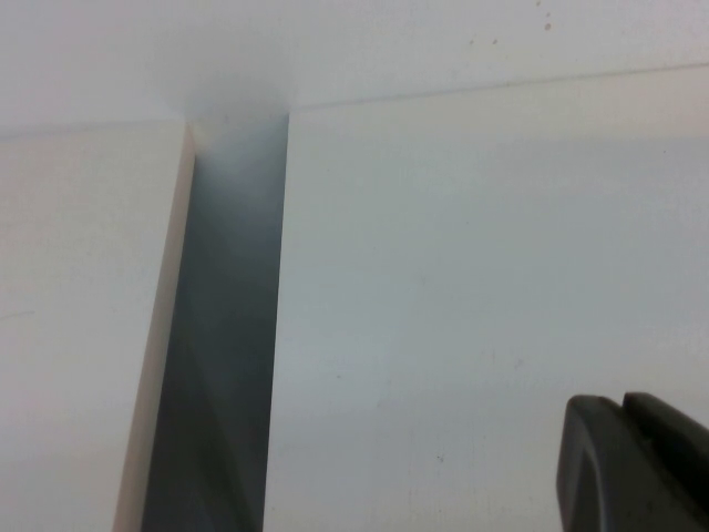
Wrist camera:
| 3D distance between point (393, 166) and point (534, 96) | 15.5cm |
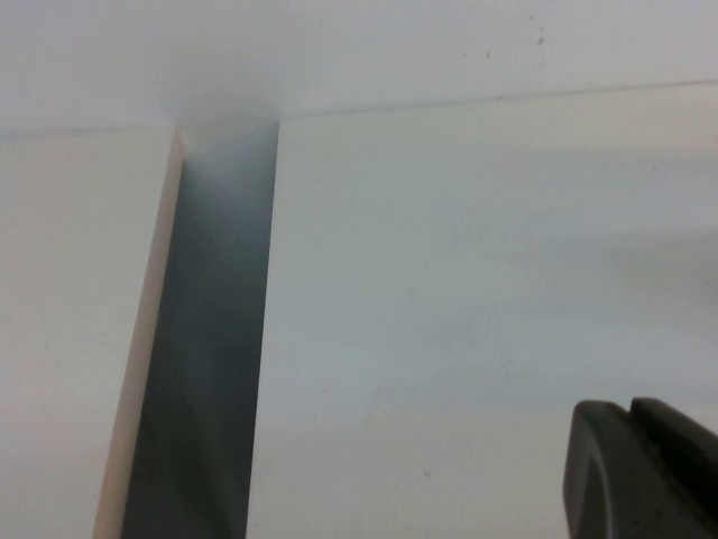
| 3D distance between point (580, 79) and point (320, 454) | 42.7cm |
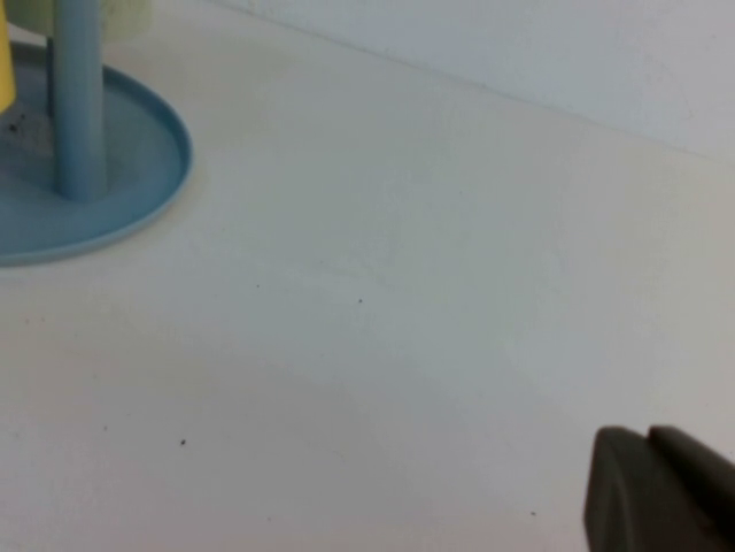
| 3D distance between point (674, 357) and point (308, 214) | 21.5cm |
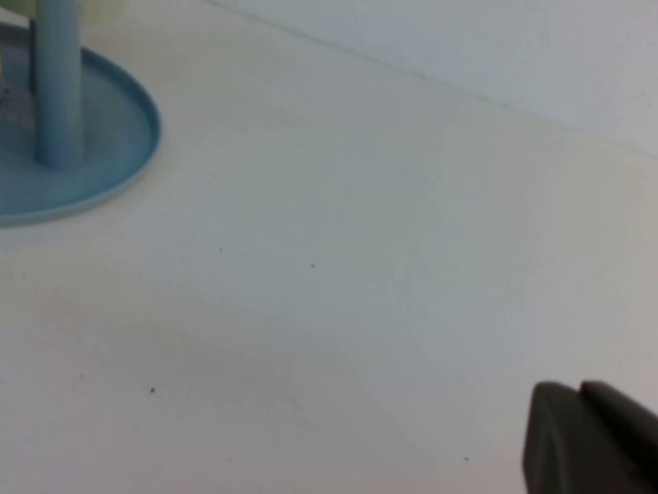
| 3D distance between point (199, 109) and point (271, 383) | 21.9cm |
